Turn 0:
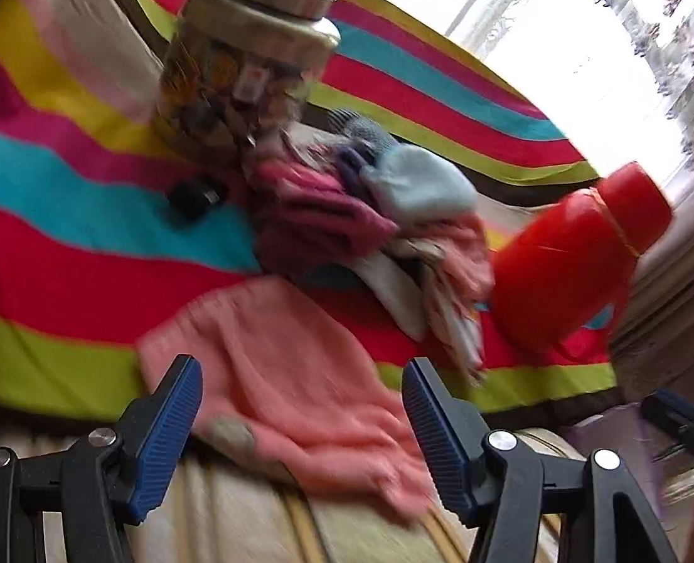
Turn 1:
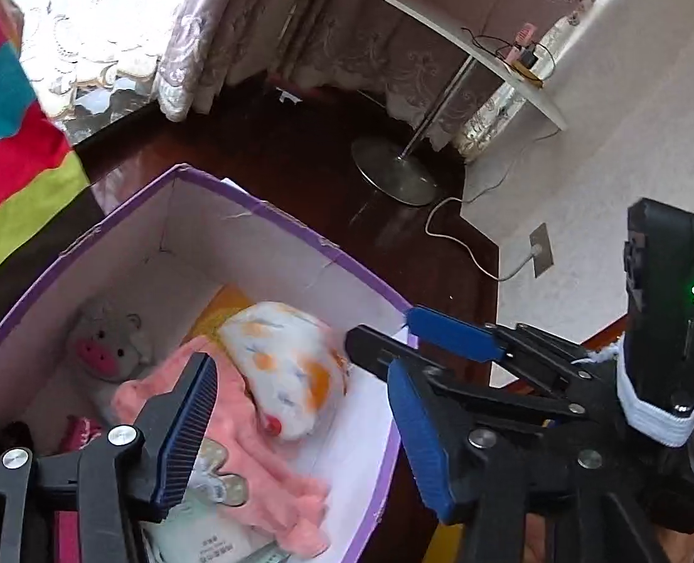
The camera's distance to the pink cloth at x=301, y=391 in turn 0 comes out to 0.22 meters.
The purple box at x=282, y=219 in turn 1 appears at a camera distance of 0.31 meters.
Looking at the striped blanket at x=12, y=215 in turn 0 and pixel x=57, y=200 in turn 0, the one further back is pixel x=57, y=200 in turn 0.
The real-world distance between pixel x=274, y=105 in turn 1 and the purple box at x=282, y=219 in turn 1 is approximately 1.45 meters.
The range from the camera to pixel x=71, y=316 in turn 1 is 0.23 meters.
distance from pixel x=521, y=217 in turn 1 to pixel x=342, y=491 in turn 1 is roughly 1.43 meters
